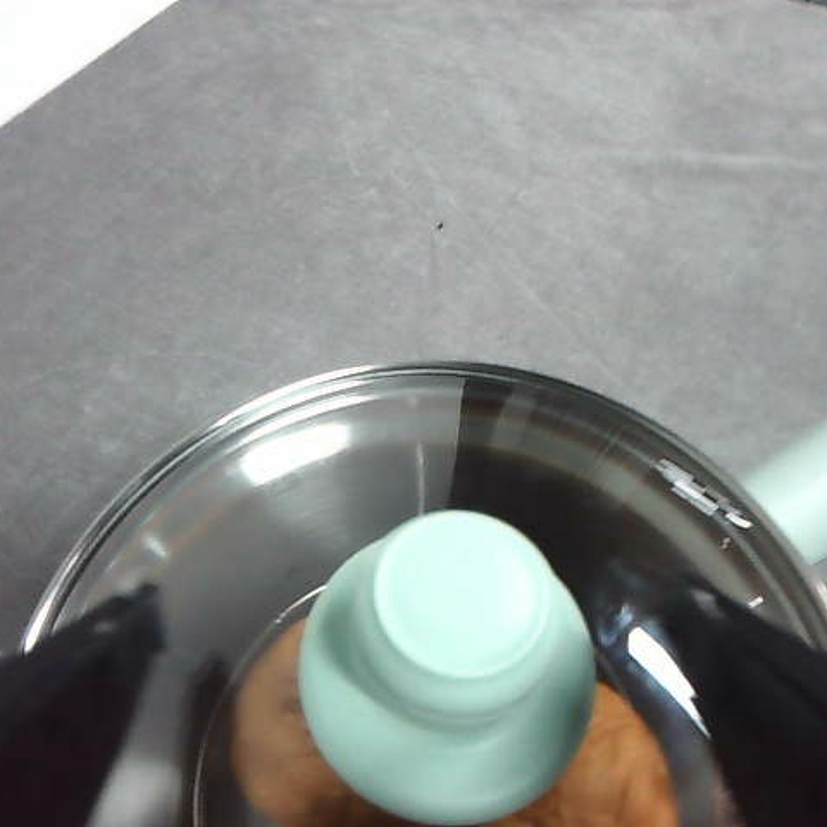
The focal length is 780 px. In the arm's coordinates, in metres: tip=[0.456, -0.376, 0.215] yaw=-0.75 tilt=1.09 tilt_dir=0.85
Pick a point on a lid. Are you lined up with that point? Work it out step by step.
Lid: pixel (250, 516)
Where the gripper would land, going straight down: (420, 602)
Offset right in the image ≈ -0.040 m
Offset up in the image ≈ 0.042 m
Image right, in the arm's axes = (cos(yaw), sin(yaw)) = (cos(-0.75), sin(-0.75)) = (0.732, -0.682)
Image up, in the arm's axes = (-sin(yaw), cos(yaw)) = (0.682, 0.732)
Move = offset right × image right + offset up × image up = -0.040 × (0.732, -0.682) + 0.042 × (0.682, 0.732) = (-0.001, 0.058) m
Goal = tip + move = (0.456, -0.376) + (-0.001, 0.058) = (0.455, -0.318) m
Length of the move = √((-0.001)² + 0.058²) = 0.058 m
Lined up (within 0.02 m)? 0.058 ≥ 0.02, so no
